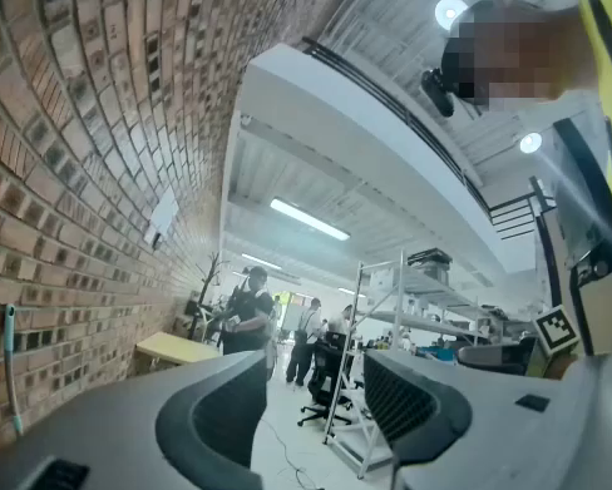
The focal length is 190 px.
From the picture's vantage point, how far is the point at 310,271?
14.022 ft

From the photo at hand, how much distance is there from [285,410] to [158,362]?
1824mm

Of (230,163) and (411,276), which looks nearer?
(411,276)

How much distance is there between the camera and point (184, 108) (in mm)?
648

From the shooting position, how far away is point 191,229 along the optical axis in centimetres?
158.4

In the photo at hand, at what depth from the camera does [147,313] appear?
1.078 meters

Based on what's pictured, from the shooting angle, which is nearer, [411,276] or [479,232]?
[411,276]

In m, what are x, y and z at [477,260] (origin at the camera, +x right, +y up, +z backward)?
(2.583, -0.195, -2.237)

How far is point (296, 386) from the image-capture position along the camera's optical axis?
2817mm

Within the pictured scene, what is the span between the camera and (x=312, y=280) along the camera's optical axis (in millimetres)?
4216

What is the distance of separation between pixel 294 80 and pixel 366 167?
855 mm

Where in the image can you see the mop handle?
(9, 364)

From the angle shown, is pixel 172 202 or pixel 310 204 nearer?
pixel 172 202

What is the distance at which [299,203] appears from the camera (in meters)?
2.802

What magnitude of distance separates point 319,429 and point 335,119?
307.6cm

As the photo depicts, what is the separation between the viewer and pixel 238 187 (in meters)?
2.775

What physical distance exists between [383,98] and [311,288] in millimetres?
3698

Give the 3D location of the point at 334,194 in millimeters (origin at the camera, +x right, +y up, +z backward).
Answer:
(364, 659, -2420)
